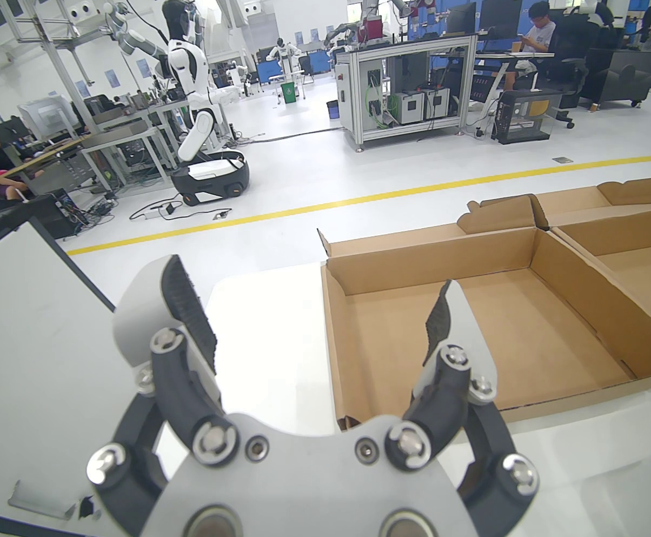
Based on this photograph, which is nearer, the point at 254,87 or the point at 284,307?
the point at 284,307

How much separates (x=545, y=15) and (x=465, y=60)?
0.97 meters

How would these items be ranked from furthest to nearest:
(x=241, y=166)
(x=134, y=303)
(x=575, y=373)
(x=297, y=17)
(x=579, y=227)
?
1. (x=297, y=17)
2. (x=241, y=166)
3. (x=579, y=227)
4. (x=575, y=373)
5. (x=134, y=303)

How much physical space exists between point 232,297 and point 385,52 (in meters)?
2.92

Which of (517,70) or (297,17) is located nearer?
(517,70)

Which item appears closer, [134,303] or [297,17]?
[134,303]

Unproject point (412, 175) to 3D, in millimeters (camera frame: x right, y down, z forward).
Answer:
(746, -800, 2251)

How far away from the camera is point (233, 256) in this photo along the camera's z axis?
174.0 cm

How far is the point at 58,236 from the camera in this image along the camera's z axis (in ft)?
8.10

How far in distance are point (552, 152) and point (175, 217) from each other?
3438mm

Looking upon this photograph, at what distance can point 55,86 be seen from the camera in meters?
2.88

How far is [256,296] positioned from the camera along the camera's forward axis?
1.464 feet

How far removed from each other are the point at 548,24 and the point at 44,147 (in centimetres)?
553.4

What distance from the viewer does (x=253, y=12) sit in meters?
4.86

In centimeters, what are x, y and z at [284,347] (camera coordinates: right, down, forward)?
(-5.8, 11.4, 36.7)

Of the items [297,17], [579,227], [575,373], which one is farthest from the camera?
[297,17]

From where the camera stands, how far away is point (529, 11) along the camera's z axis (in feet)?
7.70

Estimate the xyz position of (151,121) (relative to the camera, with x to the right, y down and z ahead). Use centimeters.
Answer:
(-214.8, -181.1, 297.8)

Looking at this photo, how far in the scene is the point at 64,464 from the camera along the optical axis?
1.066ft

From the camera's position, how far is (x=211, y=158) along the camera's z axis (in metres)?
2.43

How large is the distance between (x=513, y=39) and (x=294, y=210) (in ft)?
8.17

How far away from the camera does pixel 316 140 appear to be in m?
3.40

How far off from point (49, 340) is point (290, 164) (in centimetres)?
283.1
